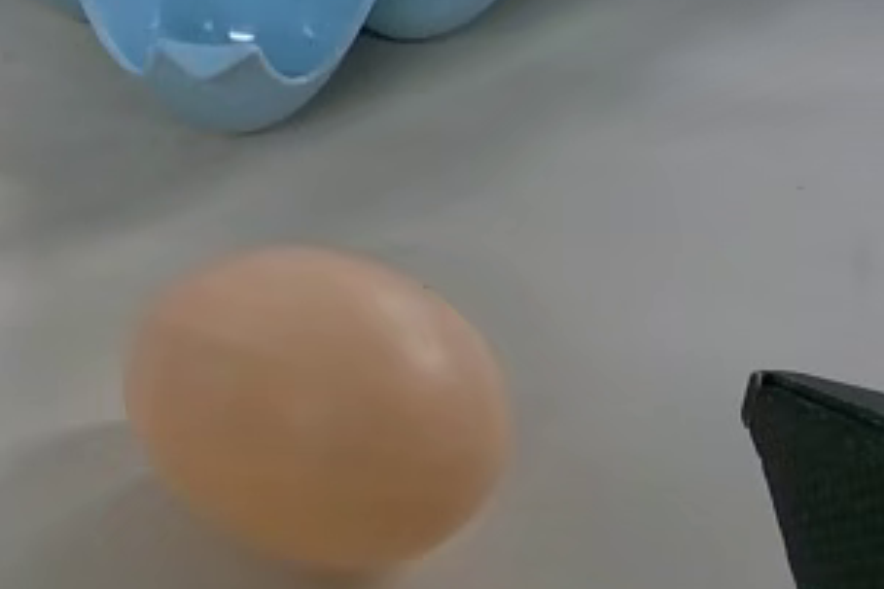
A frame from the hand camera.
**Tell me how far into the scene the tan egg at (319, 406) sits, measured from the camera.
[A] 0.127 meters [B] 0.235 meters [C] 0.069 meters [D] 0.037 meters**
A

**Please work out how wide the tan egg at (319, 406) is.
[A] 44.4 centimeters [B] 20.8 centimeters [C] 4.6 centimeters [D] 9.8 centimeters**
C

